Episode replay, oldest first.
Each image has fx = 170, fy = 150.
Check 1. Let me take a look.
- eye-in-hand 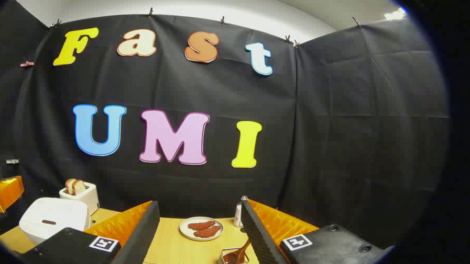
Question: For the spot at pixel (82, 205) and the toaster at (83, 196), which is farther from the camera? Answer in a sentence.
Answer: Between the spot at pixel (82, 205) and the toaster at (83, 196), the one lying at greater depth is the toaster at (83, 196).

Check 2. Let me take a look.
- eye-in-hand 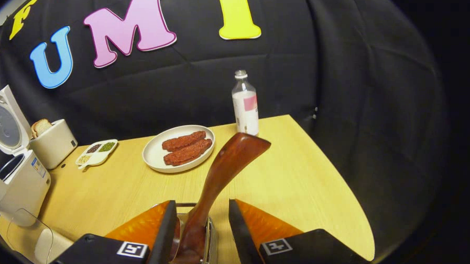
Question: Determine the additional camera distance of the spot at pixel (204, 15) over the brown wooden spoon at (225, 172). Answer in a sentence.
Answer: Compared with the brown wooden spoon at (225, 172), the spot at pixel (204, 15) is farther from the lens by 12.8 inches.

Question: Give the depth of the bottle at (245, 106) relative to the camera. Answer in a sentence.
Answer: In camera coordinates, the bottle at (245, 106) has a depth of 15.5 inches.

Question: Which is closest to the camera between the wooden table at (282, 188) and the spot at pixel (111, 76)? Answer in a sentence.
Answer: Weighing the wooden table at (282, 188) against the spot at pixel (111, 76) for camera distance, the nearer is the wooden table at (282, 188).

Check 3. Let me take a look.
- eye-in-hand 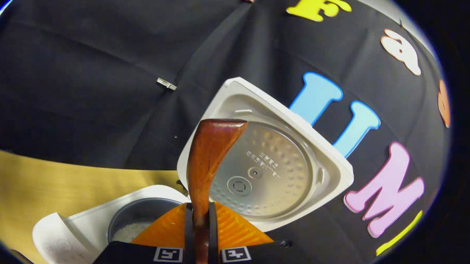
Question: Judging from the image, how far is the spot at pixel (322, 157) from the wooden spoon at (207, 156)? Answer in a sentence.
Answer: In the real scene, the spot at pixel (322, 157) and the wooden spoon at (207, 156) are separated by 6.4 inches, point to point.

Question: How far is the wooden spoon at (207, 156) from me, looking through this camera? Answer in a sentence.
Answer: The wooden spoon at (207, 156) lies at roughly 3.9 inches from the camera.

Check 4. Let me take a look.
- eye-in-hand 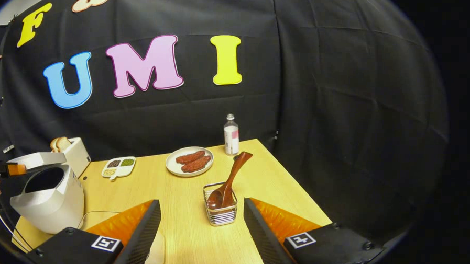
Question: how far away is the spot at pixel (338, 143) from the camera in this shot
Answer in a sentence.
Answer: From the viewpoint of this photo, the spot at pixel (338, 143) is 29.0 inches away.

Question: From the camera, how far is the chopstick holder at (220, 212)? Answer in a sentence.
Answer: From where the picture was taken, the chopstick holder at (220, 212) is about 14.2 inches away.

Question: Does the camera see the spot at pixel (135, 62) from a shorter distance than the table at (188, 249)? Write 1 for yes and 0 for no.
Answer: 0

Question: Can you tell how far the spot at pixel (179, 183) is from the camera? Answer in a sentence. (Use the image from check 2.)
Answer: By my estimate, the spot at pixel (179, 183) is 12.7 inches from the camera.

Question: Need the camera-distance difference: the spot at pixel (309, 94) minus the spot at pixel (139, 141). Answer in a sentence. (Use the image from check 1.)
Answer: Measured from the camera, the spot at pixel (309, 94) sits behind the spot at pixel (139, 141) by 13.7 inches.

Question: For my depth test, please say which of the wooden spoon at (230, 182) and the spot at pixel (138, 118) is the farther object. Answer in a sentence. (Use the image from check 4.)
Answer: Between the wooden spoon at (230, 182) and the spot at pixel (138, 118), the one lying at greater depth is the spot at pixel (138, 118).

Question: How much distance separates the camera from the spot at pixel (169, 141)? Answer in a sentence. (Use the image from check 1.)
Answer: The picture puts the spot at pixel (169, 141) at a depth of 31.8 inches.

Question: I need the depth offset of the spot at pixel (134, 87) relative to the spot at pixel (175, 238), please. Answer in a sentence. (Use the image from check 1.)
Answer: The distance from the camera to the spot at pixel (134, 87) exceeds that to the spot at pixel (175, 238) by 8.0 inches.

